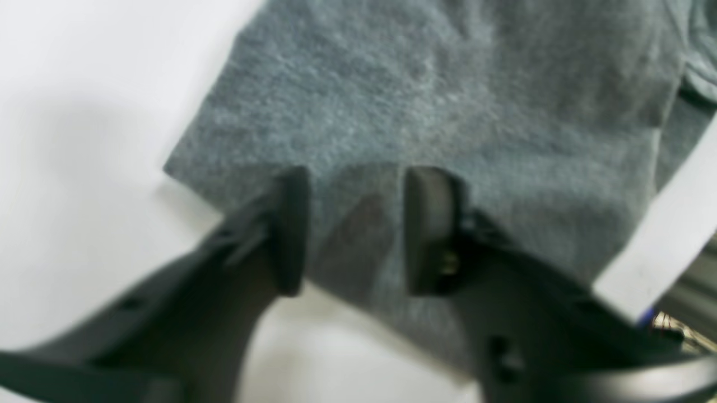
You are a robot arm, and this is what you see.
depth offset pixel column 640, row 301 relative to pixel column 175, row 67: 50 millimeters
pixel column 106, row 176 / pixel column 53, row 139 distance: 28 millimeters
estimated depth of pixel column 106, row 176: 144 millimeters
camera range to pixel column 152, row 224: 149 millimeters
